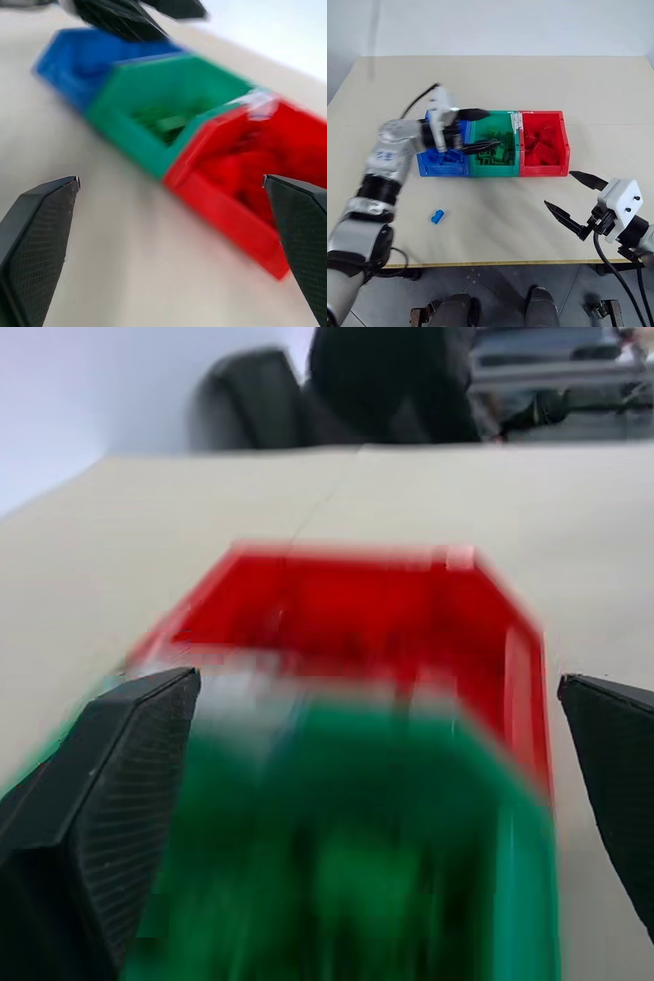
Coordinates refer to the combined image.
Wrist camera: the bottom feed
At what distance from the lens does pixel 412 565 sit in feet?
0.977

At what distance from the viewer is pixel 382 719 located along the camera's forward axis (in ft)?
0.628

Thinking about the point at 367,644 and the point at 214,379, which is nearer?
the point at 367,644

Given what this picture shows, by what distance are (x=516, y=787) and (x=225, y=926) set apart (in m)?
0.114

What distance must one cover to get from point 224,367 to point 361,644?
86.6cm

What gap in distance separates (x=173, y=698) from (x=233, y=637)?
0.758 ft

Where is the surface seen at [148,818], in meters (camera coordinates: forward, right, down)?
(0.078, -0.026, 0.024)

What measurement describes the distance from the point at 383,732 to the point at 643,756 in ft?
0.402

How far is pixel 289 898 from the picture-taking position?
0.633ft

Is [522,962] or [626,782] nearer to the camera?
[626,782]

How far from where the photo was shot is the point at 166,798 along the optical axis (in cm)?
8.5

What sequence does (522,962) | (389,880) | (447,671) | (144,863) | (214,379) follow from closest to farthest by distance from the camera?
(144,863), (522,962), (389,880), (447,671), (214,379)

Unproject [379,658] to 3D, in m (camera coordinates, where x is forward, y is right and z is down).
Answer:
(0.302, 0.029, 0.003)

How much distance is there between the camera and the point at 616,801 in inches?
3.19

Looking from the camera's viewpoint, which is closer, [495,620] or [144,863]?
[144,863]

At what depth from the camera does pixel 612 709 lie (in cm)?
8.3

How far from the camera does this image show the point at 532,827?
180 mm

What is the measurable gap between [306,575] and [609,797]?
25.4 centimetres

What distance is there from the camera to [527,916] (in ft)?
0.520

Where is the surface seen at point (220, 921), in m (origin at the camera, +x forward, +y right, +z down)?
(0.192, -0.038, 0.096)

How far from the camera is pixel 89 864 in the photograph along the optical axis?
6.1 cm

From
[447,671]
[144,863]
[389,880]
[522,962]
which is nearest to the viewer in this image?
[144,863]

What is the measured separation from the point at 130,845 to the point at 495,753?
0.142 meters
